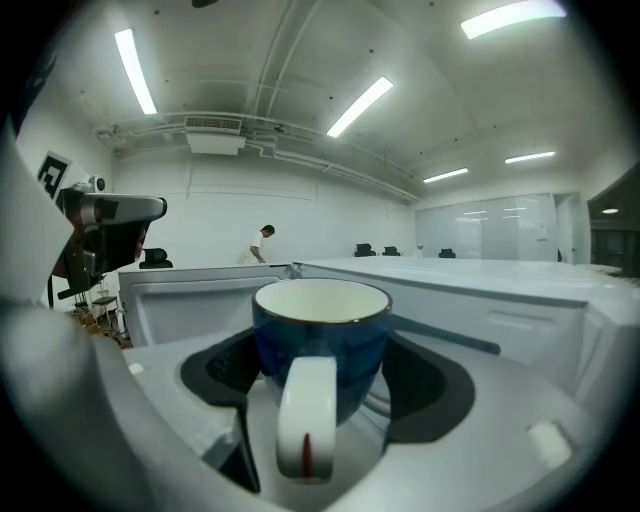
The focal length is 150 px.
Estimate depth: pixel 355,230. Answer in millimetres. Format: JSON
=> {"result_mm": 4005}
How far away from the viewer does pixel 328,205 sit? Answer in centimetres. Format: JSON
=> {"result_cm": 359.0}
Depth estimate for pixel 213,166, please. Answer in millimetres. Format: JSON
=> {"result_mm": 2346}
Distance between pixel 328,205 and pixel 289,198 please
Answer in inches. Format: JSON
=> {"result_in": 38.7}
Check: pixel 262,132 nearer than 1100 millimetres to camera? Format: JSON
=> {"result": false}
